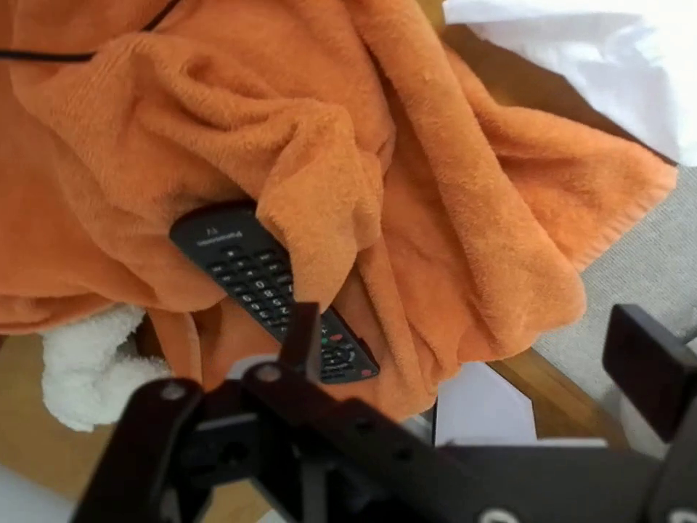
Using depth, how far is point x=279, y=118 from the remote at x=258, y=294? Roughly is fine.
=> 0.12 m
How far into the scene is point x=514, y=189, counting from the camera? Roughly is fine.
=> 0.31 m
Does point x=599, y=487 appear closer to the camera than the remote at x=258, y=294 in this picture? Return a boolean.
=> true
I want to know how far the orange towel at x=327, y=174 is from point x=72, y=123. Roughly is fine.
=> 0.12 m
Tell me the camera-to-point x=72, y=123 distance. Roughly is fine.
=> 0.25 m
